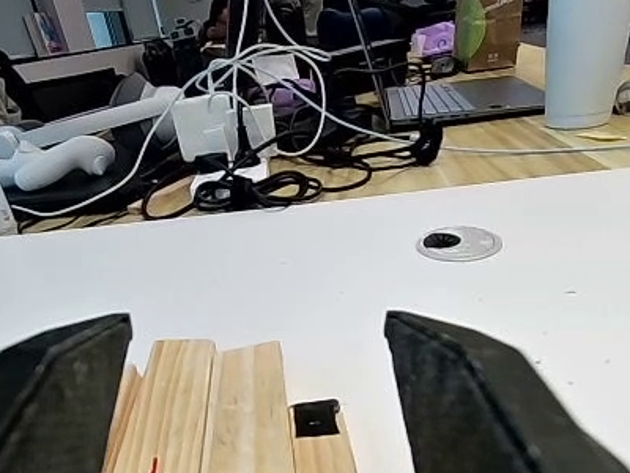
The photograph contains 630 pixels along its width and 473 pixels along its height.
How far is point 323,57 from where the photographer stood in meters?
0.690

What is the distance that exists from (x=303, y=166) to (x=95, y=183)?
10.87 inches

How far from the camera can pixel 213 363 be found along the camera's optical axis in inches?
8.97

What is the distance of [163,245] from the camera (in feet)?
1.442

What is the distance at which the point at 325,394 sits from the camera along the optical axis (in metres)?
0.233

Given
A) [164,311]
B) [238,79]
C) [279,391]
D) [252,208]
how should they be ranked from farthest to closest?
[238,79] → [252,208] → [164,311] → [279,391]

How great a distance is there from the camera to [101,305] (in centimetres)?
34.1

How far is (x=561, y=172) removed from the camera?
0.502 m

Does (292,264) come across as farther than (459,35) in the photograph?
No

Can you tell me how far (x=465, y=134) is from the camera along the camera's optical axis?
682 mm

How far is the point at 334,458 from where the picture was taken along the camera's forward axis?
17.4 cm

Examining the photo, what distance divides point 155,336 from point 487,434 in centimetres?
26.6

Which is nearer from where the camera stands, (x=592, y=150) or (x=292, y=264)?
(x=292, y=264)

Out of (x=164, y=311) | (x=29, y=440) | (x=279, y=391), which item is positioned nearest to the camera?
(x=29, y=440)

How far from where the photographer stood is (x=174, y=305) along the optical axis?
0.329 m

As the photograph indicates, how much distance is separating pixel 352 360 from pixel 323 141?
1.562 ft

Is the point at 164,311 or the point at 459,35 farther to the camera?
the point at 459,35

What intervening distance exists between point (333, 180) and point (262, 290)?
0.897 feet

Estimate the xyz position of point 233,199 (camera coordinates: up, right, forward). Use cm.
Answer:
(3.9, -8.7, 51.1)

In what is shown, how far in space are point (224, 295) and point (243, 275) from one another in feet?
0.101

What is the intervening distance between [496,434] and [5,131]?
800 mm

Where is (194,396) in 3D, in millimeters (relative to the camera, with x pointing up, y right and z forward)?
(-72, -54, 205)

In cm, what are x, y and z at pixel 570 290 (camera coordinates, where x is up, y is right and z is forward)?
(-3.3, 14.8, 29.8)
